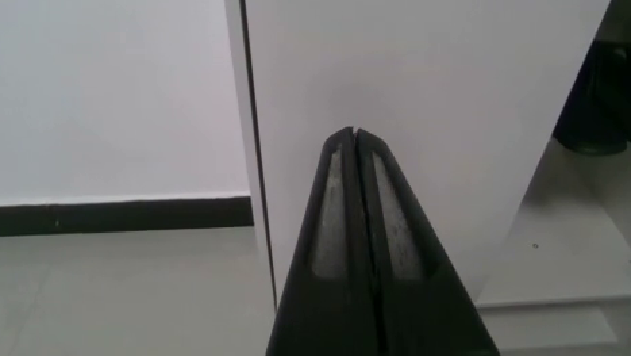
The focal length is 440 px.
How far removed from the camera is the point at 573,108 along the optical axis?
0.444 m

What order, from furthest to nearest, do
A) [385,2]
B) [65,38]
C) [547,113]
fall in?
[65,38]
[547,113]
[385,2]

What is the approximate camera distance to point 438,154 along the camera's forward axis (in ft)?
1.125

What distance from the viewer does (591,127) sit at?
42.2 centimetres

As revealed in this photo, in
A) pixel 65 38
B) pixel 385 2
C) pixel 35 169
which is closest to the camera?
pixel 385 2

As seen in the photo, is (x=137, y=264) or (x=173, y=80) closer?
(x=173, y=80)

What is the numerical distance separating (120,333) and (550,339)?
1.972ft

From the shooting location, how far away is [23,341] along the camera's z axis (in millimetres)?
628

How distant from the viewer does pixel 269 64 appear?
0.273 m

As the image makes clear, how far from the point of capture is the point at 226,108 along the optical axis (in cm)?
60.8

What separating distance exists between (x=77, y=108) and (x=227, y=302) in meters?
0.344

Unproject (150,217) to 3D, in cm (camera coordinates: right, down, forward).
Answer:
(-27.0, 6.3, 72.9)

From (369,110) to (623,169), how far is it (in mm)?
469

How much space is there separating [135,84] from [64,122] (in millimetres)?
128

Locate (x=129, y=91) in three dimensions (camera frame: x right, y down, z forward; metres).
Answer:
(-0.247, -0.115, 0.584)

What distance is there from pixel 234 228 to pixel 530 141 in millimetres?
521

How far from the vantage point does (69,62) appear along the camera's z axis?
555 millimetres

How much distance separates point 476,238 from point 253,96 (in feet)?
0.857

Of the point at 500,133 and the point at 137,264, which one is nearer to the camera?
the point at 500,133

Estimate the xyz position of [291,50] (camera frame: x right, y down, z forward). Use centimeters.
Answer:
(-1.5, -7.8, 26.9)

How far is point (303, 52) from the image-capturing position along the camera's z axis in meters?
0.271

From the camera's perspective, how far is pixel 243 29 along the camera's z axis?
0.833 feet

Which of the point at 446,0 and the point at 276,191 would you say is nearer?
the point at 446,0
